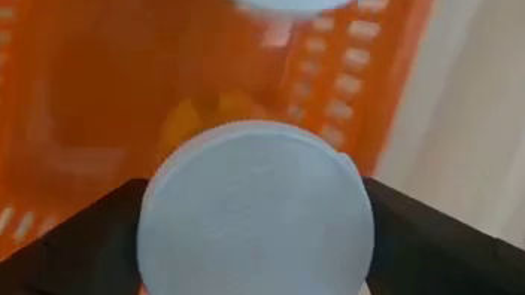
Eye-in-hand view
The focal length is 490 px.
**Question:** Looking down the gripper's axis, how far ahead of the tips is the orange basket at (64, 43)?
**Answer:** 59 mm

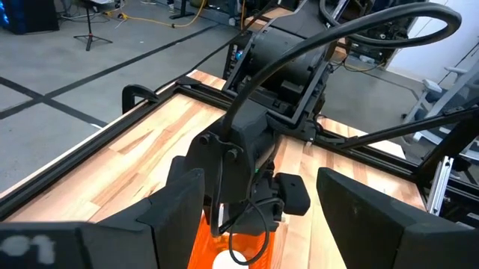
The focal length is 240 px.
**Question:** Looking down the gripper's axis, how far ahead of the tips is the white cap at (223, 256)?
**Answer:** 141 mm

